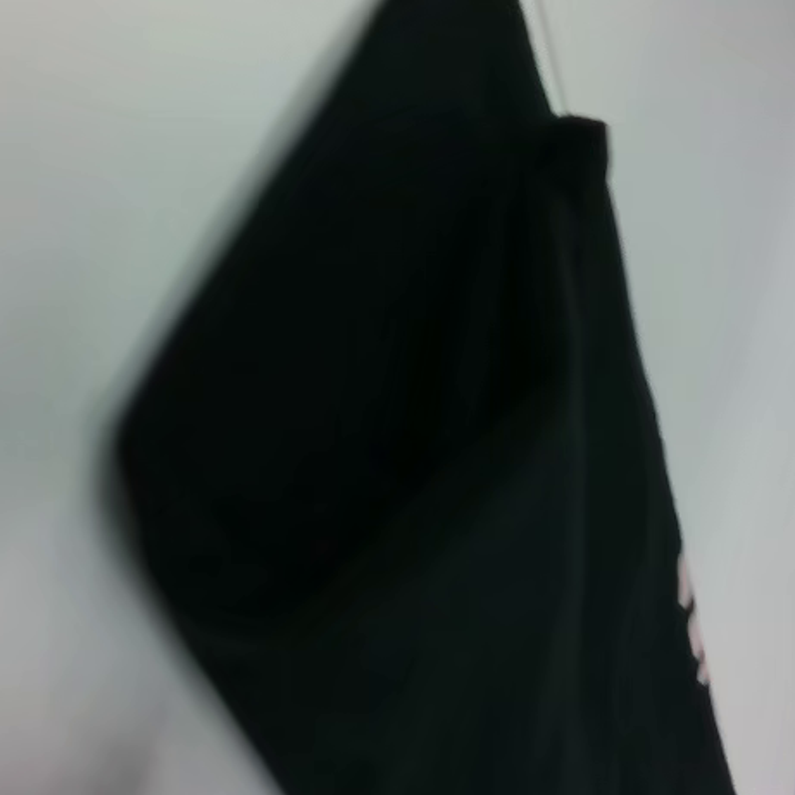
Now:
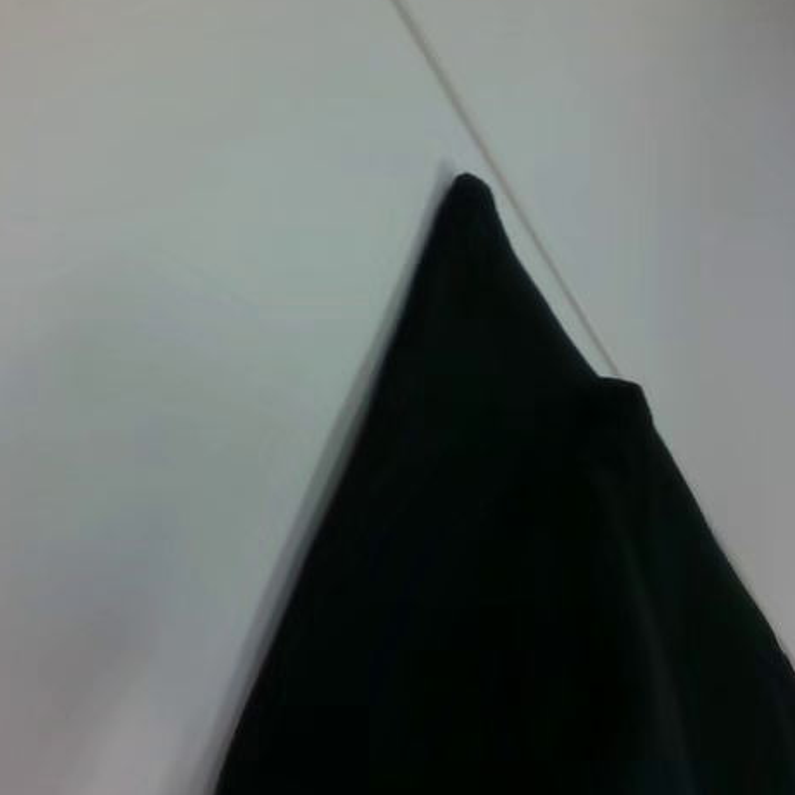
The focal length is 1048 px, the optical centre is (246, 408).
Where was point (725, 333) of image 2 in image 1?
[666, 138]
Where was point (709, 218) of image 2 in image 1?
[680, 19]
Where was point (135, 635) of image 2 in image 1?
[80, 196]
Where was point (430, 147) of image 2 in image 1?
out of view
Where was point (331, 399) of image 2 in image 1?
[307, 41]
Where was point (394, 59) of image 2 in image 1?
out of view
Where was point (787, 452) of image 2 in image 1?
[689, 273]
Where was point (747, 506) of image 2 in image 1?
[644, 307]
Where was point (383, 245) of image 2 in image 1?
out of view
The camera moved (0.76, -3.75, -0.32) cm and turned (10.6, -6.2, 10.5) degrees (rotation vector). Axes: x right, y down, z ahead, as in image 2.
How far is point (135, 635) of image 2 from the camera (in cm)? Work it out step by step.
In image 1: (80, 196)
Lens distortion: small
With the camera's turn undone = (80, 196) rotated by (-10.6, 6.2, -10.5) degrees = (179, 416)
Shift in y = 416 − 635 = -219 px
Pixels from centre = 416 − 408 = 8 px
Depth = (focal length × move down − pixels from centre × move ahead) / shift = (1048 × (-3.75) − 8 × (-0.32)) / (-219) = (-3930 − (-2.56)) / (-219) = -3927.44 / (-219) = 17.9 cm
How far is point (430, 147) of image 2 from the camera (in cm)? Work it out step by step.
In image 1: out of view, so can't triangulate
Depth ≈ 29.8 cm
